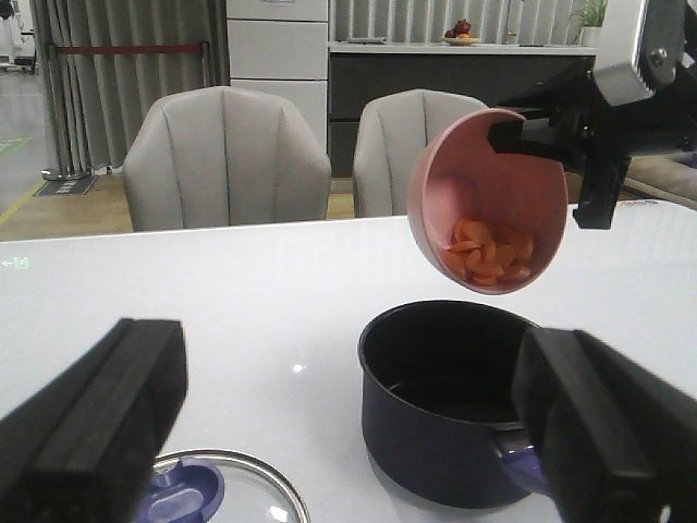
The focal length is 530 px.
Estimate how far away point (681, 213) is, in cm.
104.6
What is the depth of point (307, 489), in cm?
40.9
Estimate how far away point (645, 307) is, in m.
0.69
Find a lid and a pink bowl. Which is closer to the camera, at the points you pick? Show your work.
Lid: pixel (197, 485), depth ~ 35.0 cm
Pink bowl: pixel (461, 179), depth ~ 41.8 cm
Compare the depths: 35.0 < 41.8
Closer to the camera: lid
